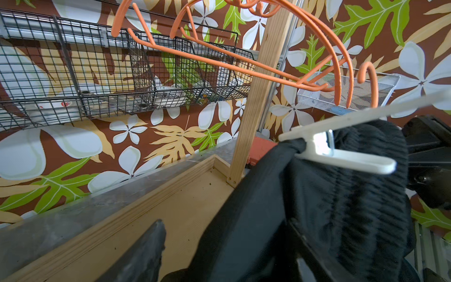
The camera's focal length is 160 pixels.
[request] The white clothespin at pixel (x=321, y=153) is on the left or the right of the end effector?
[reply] Right.
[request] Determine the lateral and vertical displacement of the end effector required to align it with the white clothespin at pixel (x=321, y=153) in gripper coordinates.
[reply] Right 57 mm / up 40 mm.
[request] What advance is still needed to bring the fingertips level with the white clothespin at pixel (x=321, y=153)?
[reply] 16 mm.
